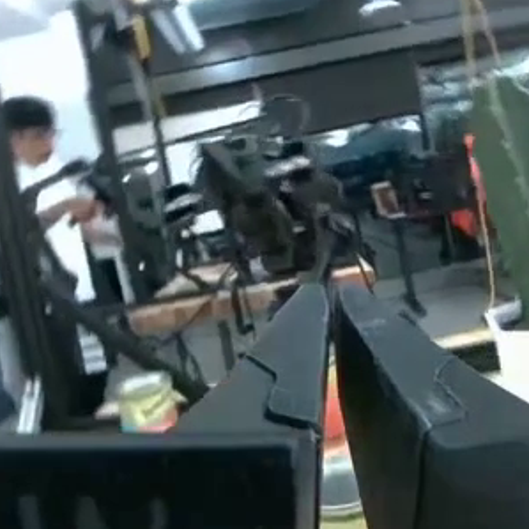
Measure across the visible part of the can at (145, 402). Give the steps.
Physical size: about 6.2 cm
Opposite edges: (120, 406), (174, 399)
Size in pixels = sqrt((174 - 120)^2 + (406 - 399)^2) = 54 px
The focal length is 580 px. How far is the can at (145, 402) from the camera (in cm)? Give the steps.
Depth = focal length * physical size / size in pixels = 580 * 6.2 / 54 = 66.6 cm
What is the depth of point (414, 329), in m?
0.084
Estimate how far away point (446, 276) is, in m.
5.208
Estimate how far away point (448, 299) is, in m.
4.949
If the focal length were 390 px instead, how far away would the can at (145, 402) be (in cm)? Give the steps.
Depth = focal length * physical size / size in pixels = 390 * 6.2 / 54 = 44.8 cm
